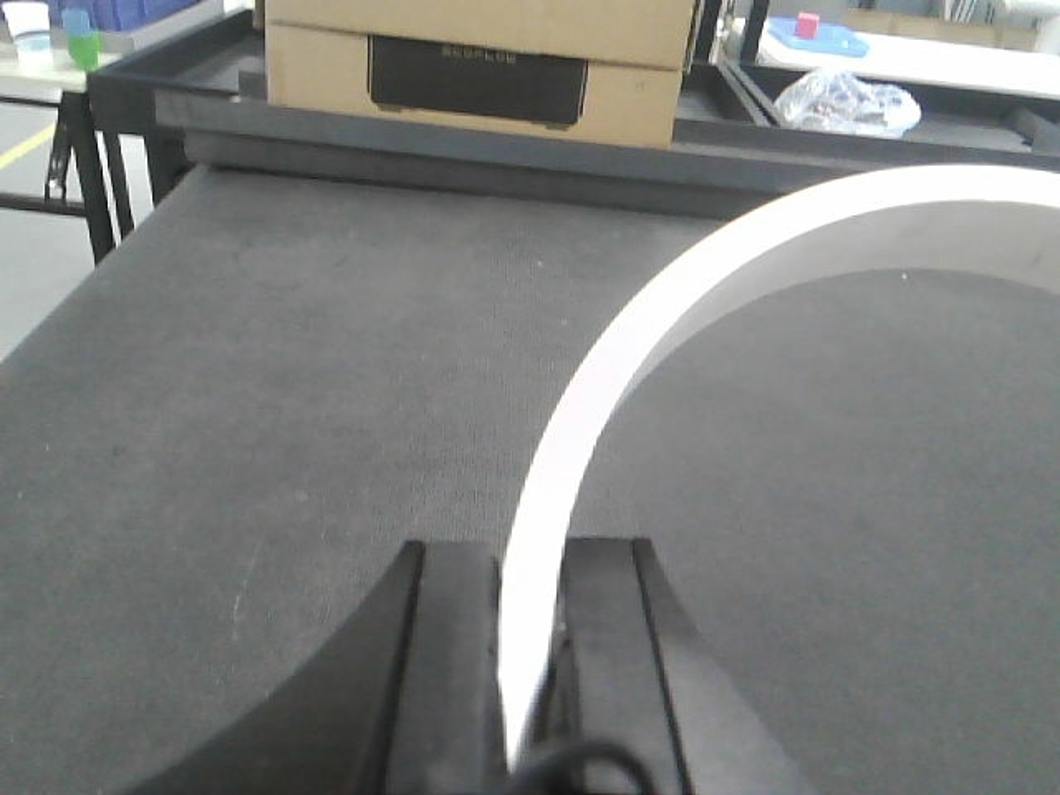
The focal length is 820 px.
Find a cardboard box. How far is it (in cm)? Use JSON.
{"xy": [448, 83], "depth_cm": 93.0}
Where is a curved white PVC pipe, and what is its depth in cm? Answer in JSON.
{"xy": [722, 274], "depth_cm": 14.3}
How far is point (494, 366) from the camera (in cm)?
66.5
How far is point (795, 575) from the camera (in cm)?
50.0
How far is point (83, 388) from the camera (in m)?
0.596
